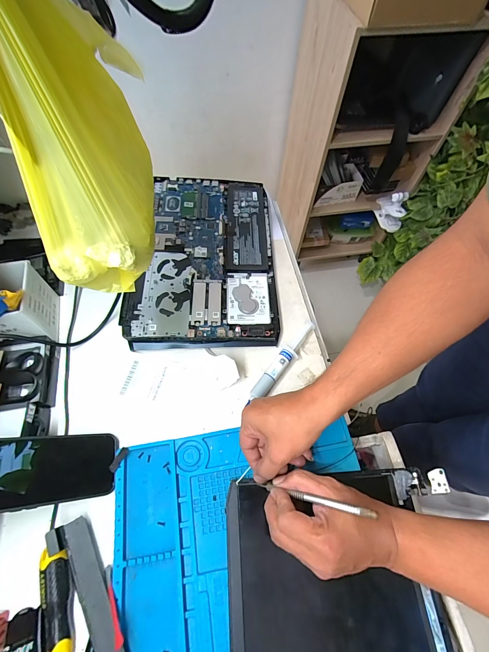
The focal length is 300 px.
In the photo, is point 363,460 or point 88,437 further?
point 363,460

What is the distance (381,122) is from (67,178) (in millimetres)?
1034

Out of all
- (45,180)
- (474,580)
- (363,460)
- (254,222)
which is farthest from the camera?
(254,222)

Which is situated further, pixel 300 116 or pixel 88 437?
pixel 300 116

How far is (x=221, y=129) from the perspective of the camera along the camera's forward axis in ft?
4.312

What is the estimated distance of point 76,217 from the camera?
0.239 m

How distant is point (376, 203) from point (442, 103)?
1.150 feet

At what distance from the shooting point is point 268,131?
133.3 cm

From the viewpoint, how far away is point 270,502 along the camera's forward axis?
0.351 meters

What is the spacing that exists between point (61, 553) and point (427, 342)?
464mm

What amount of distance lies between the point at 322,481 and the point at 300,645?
162 millimetres

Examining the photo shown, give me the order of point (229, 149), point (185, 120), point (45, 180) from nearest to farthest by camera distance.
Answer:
point (45, 180), point (185, 120), point (229, 149)

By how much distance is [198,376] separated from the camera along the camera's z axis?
46.4cm

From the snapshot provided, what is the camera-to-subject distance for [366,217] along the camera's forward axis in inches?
51.67

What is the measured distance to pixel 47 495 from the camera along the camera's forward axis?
1.120 ft

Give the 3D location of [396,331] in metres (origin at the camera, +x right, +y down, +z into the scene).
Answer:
(0.159, 0.006, 0.313)

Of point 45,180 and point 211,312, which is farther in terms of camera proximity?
point 211,312

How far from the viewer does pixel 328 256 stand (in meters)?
1.418

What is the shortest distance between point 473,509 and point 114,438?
780 millimetres

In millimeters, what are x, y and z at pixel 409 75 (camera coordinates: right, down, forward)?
(504, -765, 916)

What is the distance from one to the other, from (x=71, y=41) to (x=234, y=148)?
135.4cm

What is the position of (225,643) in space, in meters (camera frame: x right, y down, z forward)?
(-0.020, 0.334, 0.315)

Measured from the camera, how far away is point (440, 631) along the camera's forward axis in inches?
12.94
